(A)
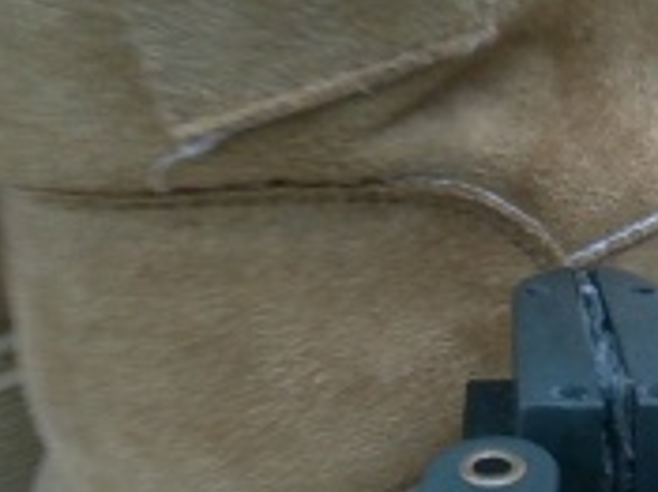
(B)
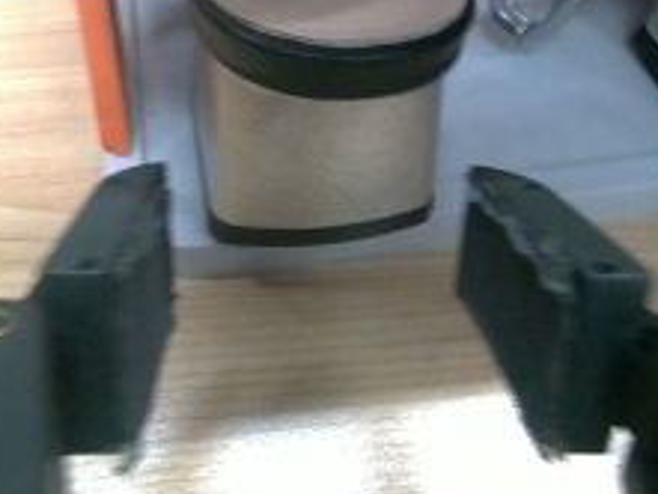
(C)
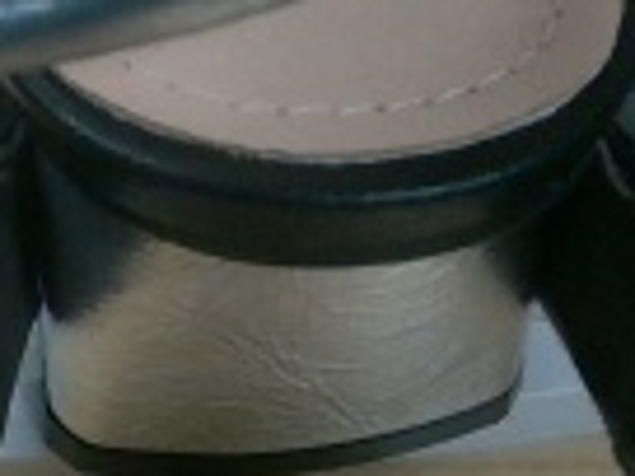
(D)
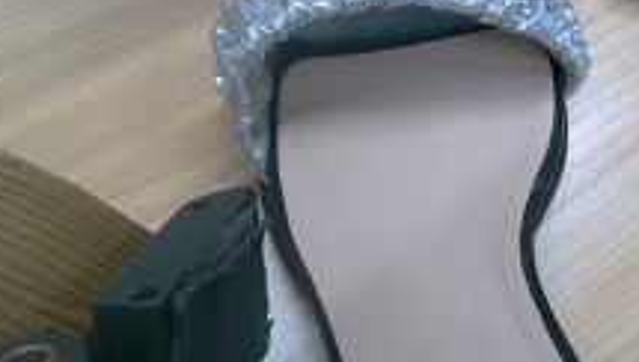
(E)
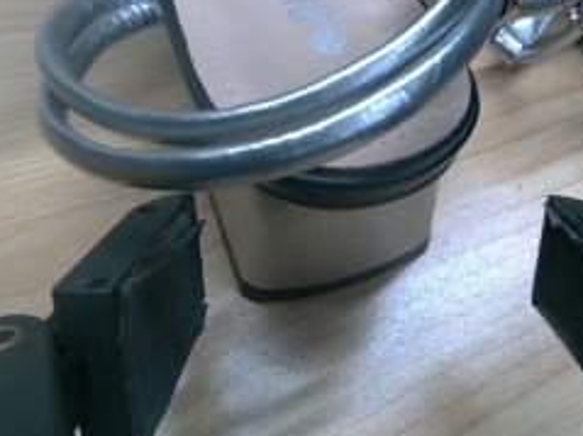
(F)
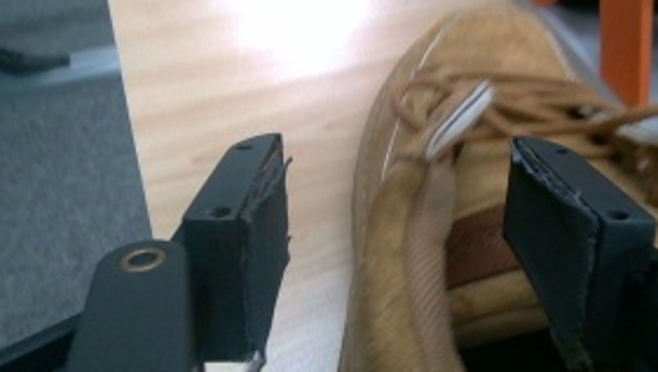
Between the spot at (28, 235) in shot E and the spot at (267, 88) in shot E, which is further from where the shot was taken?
the spot at (28, 235) in shot E
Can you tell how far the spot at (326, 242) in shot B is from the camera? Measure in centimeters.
13.7 cm
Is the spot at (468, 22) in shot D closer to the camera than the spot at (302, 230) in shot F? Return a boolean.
true
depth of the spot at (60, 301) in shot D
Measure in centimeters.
8.6 cm
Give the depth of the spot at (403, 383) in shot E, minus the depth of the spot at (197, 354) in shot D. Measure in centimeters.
3.8 cm
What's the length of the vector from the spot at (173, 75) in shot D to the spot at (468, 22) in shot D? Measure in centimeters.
8.6 cm
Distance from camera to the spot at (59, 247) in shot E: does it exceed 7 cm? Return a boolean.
true
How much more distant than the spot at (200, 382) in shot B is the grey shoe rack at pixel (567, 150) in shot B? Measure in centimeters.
3.4 cm
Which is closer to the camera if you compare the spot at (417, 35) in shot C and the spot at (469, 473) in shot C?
the spot at (417, 35) in shot C
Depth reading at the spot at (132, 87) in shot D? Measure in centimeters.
19.7 cm
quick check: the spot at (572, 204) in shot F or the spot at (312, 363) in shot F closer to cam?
the spot at (572, 204) in shot F
